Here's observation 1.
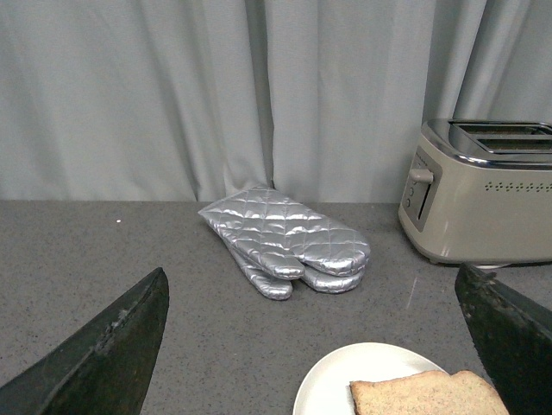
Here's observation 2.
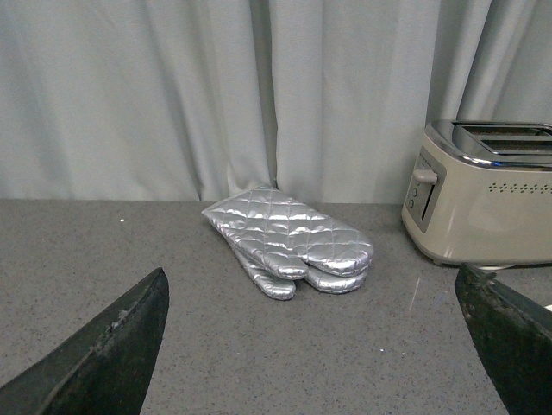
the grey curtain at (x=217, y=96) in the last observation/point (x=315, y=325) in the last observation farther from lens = grey curtain at (x=217, y=96) in the last observation
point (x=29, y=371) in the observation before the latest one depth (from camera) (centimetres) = 6.3
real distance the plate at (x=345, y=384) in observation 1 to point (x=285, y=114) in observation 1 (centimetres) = 40.3
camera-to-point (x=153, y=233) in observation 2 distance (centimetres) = 59.3
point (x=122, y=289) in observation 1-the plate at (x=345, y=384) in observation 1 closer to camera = plate at (x=345, y=384) in observation 1
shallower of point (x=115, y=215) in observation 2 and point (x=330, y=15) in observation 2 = point (x=330, y=15) in observation 2
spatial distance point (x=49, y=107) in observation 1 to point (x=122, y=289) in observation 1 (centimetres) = 34.6
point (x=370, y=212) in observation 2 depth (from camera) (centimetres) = 67.2
